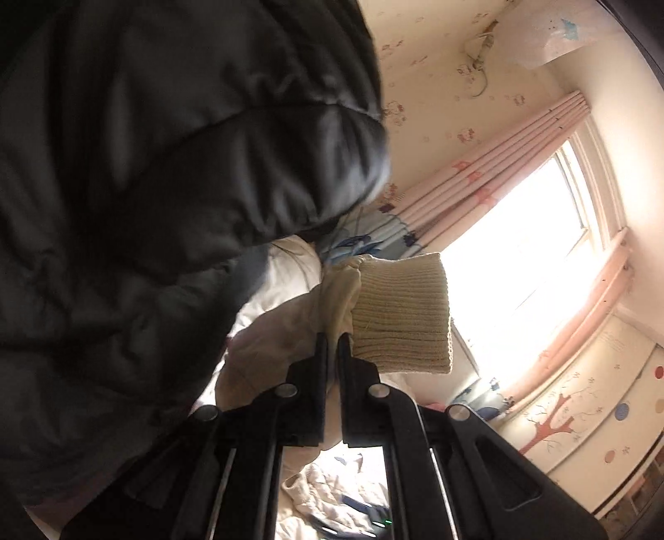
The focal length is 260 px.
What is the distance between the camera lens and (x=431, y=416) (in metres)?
0.068

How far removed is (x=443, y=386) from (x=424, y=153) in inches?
48.98

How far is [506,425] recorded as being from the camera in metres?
1.413

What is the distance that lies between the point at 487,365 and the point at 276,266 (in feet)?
4.526

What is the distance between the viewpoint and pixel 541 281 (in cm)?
128.6

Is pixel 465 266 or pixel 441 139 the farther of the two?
pixel 465 266

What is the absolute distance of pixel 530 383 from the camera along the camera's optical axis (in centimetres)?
119.4

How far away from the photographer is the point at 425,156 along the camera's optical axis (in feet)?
3.324

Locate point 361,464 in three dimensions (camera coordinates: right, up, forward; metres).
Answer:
(0.074, -0.462, 0.518)

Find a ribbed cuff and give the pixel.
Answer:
(401, 312)

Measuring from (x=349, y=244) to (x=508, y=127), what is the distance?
1074mm

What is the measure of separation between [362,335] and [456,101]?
1.338 m

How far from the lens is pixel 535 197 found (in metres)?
1.197

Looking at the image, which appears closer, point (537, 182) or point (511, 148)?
point (511, 148)

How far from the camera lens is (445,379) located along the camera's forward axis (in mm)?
1291

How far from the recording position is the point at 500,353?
4.291ft

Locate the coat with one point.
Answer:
(291, 328)

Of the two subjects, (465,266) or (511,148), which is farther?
(465,266)

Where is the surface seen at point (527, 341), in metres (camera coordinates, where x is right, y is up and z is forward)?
(1.210, -0.385, 1.219)

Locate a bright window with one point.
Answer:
(519, 249)
